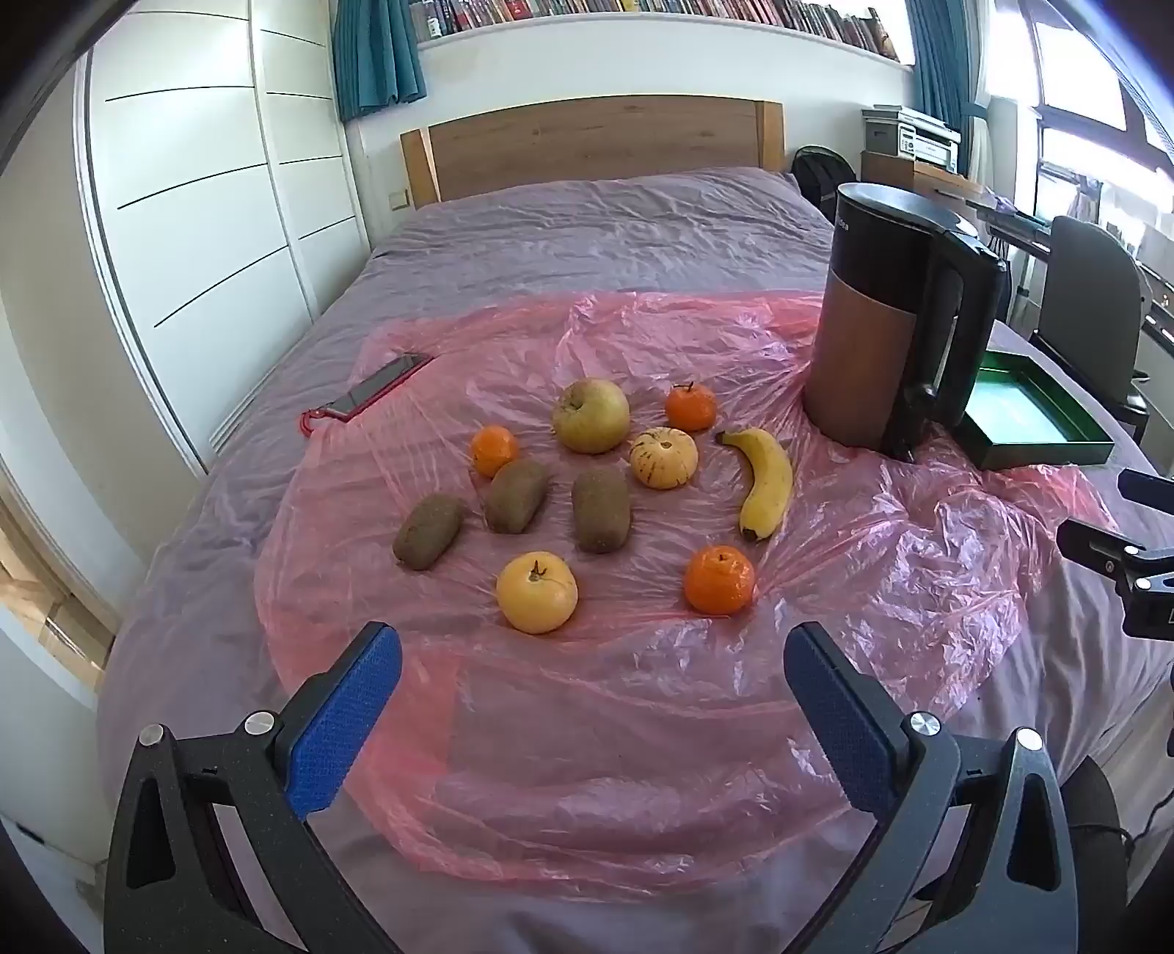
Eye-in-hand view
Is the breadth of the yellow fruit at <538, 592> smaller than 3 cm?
no

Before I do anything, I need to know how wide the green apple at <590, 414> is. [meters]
Best guess: 0.07 m.

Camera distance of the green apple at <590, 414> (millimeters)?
I'd estimate 376 mm.

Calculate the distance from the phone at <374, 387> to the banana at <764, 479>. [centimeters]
About 50 cm, straight-line.

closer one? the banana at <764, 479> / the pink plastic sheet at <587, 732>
The pink plastic sheet is closer to the camera.

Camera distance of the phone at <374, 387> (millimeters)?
It's about 553 mm away.

